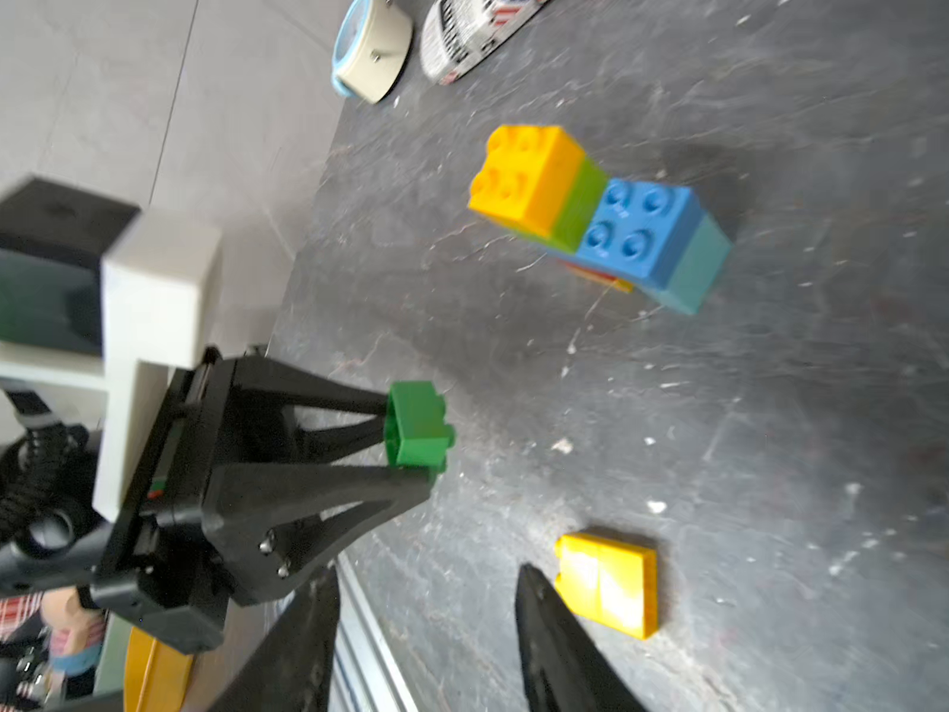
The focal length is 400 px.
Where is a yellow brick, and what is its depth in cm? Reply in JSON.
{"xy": [525, 179], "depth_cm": 14.7}
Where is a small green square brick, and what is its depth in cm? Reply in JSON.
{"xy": [418, 434], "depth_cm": 16.1}
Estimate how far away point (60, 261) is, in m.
0.09
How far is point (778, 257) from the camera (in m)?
0.16
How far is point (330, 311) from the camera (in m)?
0.46
